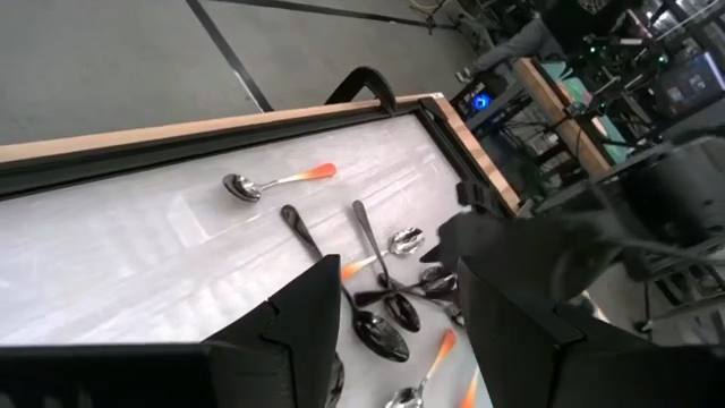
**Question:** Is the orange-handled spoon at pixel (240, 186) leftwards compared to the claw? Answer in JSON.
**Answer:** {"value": true}

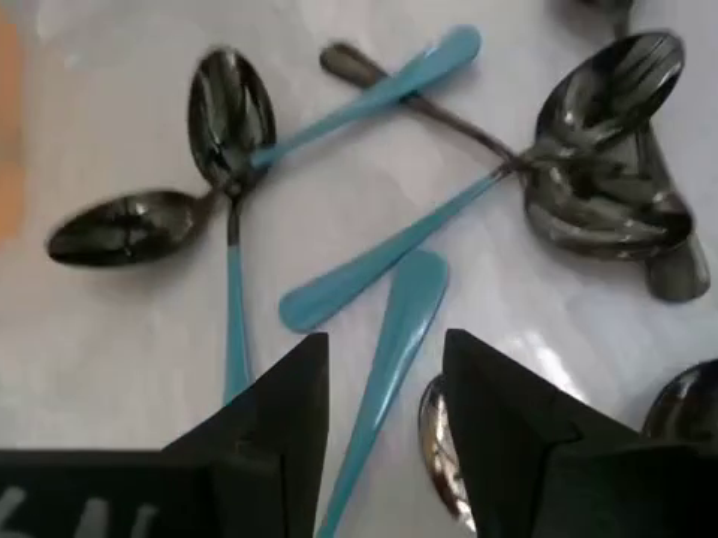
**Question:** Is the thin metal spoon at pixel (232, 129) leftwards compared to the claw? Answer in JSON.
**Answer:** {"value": true}

